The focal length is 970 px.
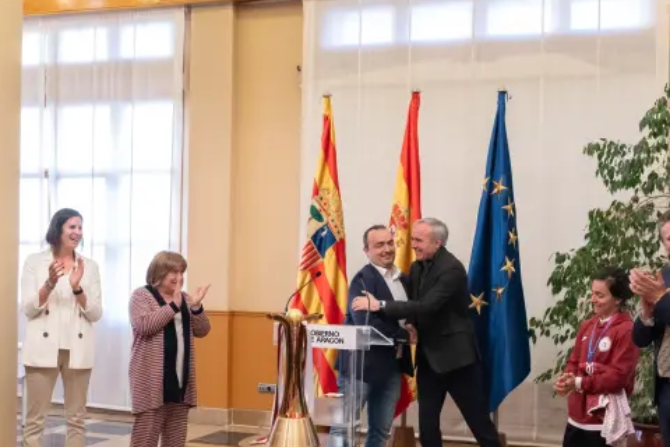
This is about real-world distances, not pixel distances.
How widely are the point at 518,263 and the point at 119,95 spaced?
4192 millimetres

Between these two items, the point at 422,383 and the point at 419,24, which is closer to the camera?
the point at 422,383

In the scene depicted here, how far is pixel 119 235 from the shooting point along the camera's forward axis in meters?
8.58

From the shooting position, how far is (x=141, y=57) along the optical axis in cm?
862

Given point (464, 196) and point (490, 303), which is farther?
point (464, 196)

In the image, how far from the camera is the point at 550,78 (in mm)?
7223

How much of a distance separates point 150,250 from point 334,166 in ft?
7.96

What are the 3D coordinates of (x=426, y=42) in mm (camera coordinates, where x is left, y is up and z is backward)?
(-716, 1402, -7649)

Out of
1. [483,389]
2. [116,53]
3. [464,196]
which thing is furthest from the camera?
[116,53]

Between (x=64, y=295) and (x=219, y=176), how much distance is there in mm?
3152

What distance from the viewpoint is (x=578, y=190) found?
23.2 feet

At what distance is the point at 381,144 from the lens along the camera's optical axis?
7.73 meters

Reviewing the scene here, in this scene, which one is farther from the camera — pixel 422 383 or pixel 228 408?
pixel 228 408

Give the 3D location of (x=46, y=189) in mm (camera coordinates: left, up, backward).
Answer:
(2577, 298, -8873)

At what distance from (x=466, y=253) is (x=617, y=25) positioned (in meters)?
1.99

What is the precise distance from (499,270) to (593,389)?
6.53 feet

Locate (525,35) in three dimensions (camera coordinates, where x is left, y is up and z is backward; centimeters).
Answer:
(-143, 141, -735)

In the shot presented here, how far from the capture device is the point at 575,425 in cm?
432

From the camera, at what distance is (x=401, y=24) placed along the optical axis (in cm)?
777

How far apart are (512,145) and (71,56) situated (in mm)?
4108

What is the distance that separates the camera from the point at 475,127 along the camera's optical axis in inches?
292

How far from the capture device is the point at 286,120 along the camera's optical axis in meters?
8.26

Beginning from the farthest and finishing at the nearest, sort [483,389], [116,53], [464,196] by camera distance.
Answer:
1. [116,53]
2. [464,196]
3. [483,389]
